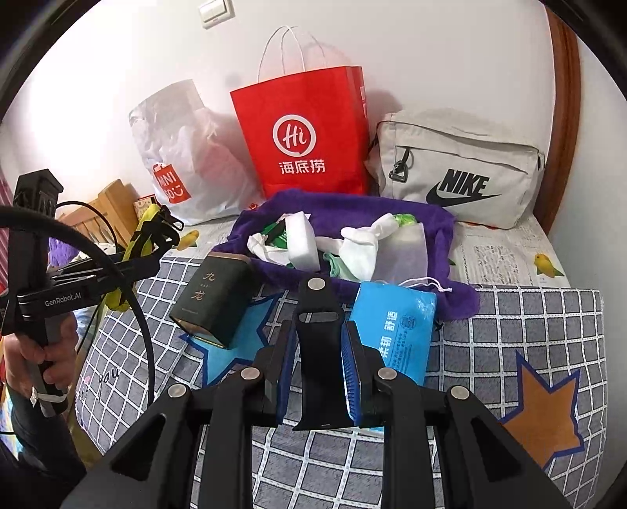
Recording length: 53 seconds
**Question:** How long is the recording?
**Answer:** 53 seconds

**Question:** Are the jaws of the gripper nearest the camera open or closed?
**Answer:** Mostly closed

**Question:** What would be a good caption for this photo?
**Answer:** A robot gripper reaches over a checked cloth towards bags, a purple towel and small household items.

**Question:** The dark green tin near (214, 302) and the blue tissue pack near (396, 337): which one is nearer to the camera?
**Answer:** The blue tissue pack

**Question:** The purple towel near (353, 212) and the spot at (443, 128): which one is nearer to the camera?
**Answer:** The spot at (443, 128)

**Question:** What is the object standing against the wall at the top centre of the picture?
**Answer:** It is a red paper shopping bag with handles and white printing on it.

